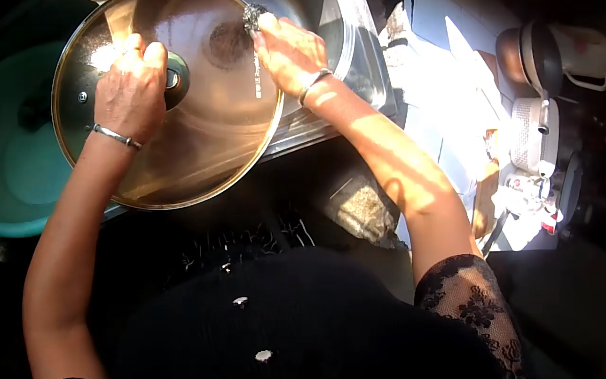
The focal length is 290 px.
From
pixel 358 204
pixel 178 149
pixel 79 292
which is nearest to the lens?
pixel 79 292

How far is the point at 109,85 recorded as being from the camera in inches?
8.64

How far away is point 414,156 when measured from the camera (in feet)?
1.00

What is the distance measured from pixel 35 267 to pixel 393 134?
0.40m

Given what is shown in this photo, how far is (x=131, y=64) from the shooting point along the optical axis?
22.5 centimetres

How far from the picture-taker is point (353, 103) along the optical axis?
1.057 ft

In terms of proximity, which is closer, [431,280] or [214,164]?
[431,280]

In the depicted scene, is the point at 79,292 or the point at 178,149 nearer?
the point at 79,292

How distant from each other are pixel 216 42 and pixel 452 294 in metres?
0.54

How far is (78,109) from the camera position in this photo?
0.29 m

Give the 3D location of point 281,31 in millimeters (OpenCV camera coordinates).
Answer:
(-21, -187, 305)

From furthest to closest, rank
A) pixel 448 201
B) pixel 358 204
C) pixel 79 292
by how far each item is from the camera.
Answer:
pixel 358 204, pixel 448 201, pixel 79 292

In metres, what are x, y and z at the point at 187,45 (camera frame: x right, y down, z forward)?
(-0.198, -0.260, 0.439)

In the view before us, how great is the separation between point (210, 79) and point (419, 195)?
15.90 inches

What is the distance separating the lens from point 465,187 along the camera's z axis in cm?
65.0

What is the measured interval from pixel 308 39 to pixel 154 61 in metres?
0.18

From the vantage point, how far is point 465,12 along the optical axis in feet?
1.69

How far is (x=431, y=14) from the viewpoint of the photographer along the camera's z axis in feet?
1.60

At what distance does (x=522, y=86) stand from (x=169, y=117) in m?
0.85

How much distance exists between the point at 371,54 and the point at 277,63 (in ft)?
0.59

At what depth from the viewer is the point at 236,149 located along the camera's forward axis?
378 mm

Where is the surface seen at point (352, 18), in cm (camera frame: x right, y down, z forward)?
(8.5, -27.2, 39.9)

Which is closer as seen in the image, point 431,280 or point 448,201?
point 431,280
